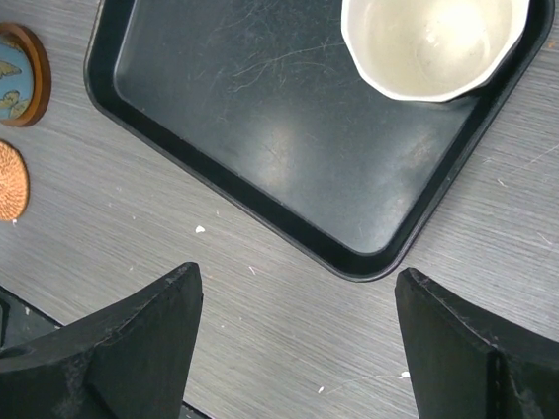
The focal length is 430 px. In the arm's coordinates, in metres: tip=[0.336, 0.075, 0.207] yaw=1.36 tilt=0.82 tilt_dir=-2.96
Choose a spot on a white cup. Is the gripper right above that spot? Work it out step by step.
White cup: at (429, 30)
Spot straight below the gripper: (398, 215)
Offset right in the picture: about 0.020 m
Offset up in the picture: about 0.129 m
Picture right, in the arm's axes = (cos(yaw), sin(yaw)) = (cos(1.36), sin(1.36)) = (0.209, 0.978)
Picture up, in the arm's axes = (-sin(yaw), cos(yaw)) = (-0.978, 0.209)
Move = offset right * picture right + offset up * picture up = 0.020 * (0.209, 0.978) + 0.129 * (-0.978, 0.209) = (-0.122, 0.047) m
Target = tip + move = (0.336, 0.075) + (-0.122, 0.047) = (0.214, 0.122) m
Distance to move = sqrt((-0.122)^2 + 0.047^2) = 0.131 m
Lined up (within 0.02 m)? 0.131 >= 0.02, so no
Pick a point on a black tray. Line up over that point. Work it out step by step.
Black tray: at (223, 74)
Spot straight below the gripper: (398, 215)
Offset right in the picture: about -0.154 m
Offset up in the picture: about 0.116 m
Picture right, in the arm's axes = (cos(yaw), sin(yaw)) = (cos(1.36), sin(1.36)) = (0.209, 0.978)
Picture up, in the arm's axes = (-sin(yaw), cos(yaw)) = (-0.978, 0.209)
Move = offset right * picture right + offset up * picture up = -0.154 * (0.209, 0.978) + 0.116 * (-0.978, 0.209) = (-0.146, -0.126) m
Target = tip + move = (0.336, 0.075) + (-0.146, -0.126) = (0.190, -0.051) m
Distance to move = sqrt((-0.146)^2 + (-0.126)^2) = 0.193 m
Lined up to begin with (within 0.02 m)? 0.193 >= 0.02, so no
